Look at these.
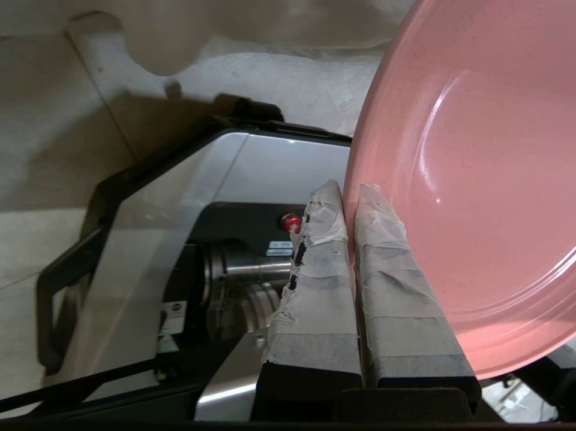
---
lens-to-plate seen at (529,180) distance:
17.6 cm
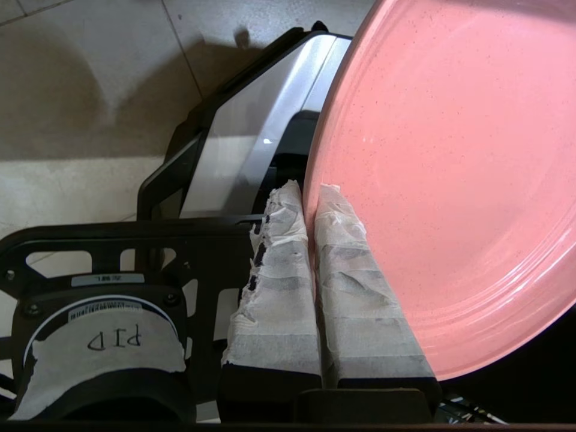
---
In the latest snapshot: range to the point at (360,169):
15.6 cm
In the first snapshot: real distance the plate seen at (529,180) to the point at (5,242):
72.3 cm
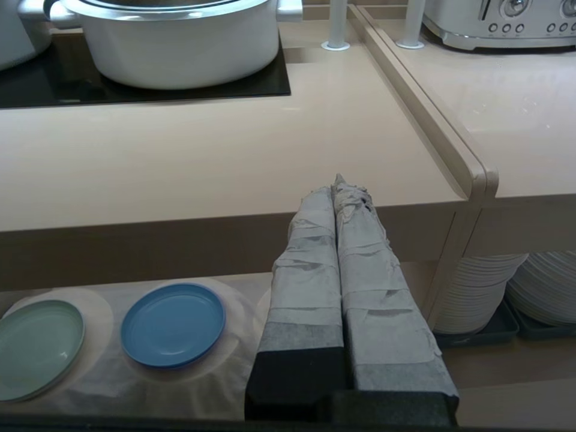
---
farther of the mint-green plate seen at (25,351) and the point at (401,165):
the mint-green plate seen at (25,351)
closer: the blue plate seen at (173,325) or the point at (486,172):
the point at (486,172)
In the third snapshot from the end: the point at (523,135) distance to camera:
16.6 cm
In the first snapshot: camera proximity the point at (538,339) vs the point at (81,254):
the point at (538,339)
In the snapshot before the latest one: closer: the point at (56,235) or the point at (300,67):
the point at (56,235)
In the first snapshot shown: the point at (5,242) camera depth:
63.5 cm
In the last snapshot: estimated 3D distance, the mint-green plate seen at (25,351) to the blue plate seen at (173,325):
26.8 cm
